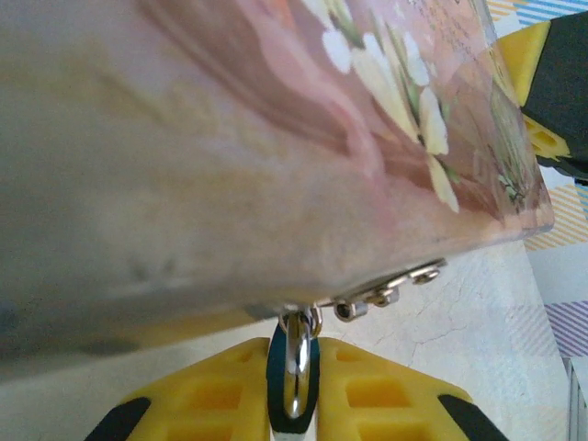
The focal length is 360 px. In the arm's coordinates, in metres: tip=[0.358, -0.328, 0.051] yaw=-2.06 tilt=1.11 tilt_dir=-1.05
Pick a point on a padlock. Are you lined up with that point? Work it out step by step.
Padlock: pixel (295, 372)
Going straight down, the gripper lands at: (216, 361)
Error right in the picture ≈ -0.020 m, ignoring height (the point only appears right of the landing spot because of the viewpoint)
Error up in the picture ≈ -0.004 m
Picture right, in the arm's axes = (cos(yaw), sin(yaw)) = (cos(-2.06), sin(-2.06)) = (-0.470, -0.883)
Picture up, in the arm's axes = (-sin(yaw), cos(yaw)) = (0.883, -0.470)
Move = error right × picture right + error up × picture up = -0.020 × (-0.470, -0.883) + (-0.004) × (0.883, -0.470) = (0.006, 0.020) m
New position = tip + move = (0.358, -0.328) + (0.006, 0.020) = (0.364, -0.308) m
Length of the move = √(0.006² + 0.020²) = 0.021 m
Lined up (within 0.02 m)? 0.021 ≥ 0.02, so no
